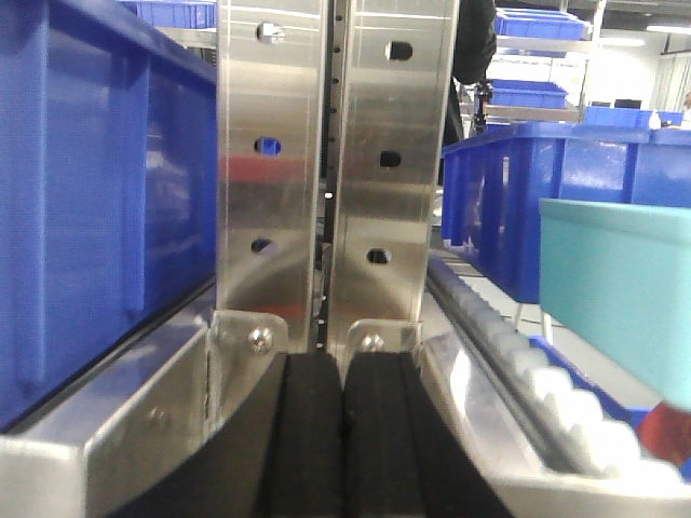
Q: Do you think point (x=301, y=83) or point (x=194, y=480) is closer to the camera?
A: Point (x=194, y=480).
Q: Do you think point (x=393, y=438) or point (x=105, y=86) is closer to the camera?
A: Point (x=393, y=438).
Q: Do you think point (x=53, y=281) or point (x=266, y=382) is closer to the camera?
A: Point (x=266, y=382).
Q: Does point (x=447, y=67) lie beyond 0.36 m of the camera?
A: No.
